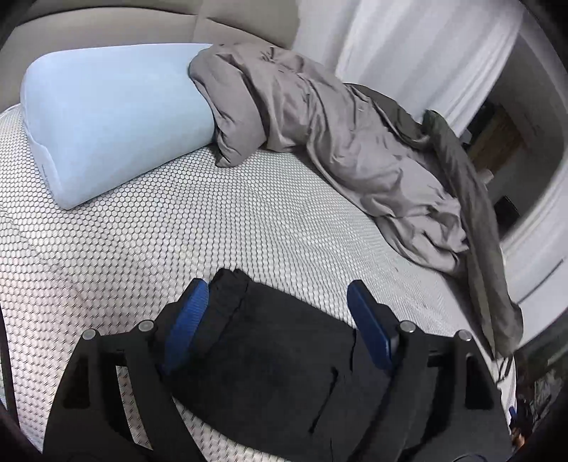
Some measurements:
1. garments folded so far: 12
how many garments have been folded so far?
12 garments
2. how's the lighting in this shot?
it's bright and fairly even, with soft light across the bed.
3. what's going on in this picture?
a black two-fingered gripper is held over a bed with a dark piece of clothing, a light blue pillow and a rumpled grey cloth on it.
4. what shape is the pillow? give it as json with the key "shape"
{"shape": "rectangular with rounded corners"}
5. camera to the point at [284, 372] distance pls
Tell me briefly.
Somewhere near 20.2 cm.
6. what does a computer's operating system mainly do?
manages the hardware and runs programs
